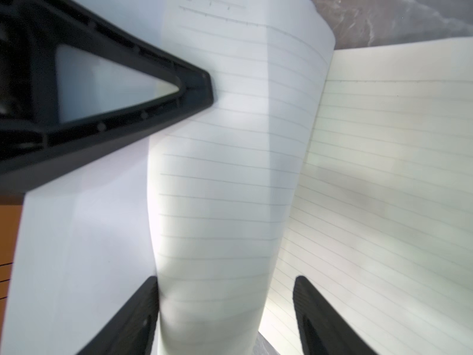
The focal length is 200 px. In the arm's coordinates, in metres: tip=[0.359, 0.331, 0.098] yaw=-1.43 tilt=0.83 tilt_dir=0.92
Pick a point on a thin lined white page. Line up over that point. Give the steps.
Thin lined white page: at (226, 159)
Spot straight below the gripper: (292, 250)
Offset right in the image ≈ 0.001 m
Offset up in the image ≈ 0.056 m
Image right, in the arm's axes = (cos(yaw), sin(yaw)) = (cos(-1.43), sin(-1.43)) = (0.140, -0.990)
Image up, in the arm's axes = (-sin(yaw), cos(yaw)) = (0.990, 0.140)
Move = offset right × image right + offset up × image up = 0.001 × (0.140, -0.990) + 0.056 × (0.990, 0.140) = (0.056, 0.007) m
New position = tip + move = (0.359, 0.331) + (0.056, 0.007) = (0.415, 0.338) m
Distance to move = √(0.056² + 0.007²) = 0.056 m
Lined up before moving (within 0.02 m)? 0.056 ≥ 0.02, so no
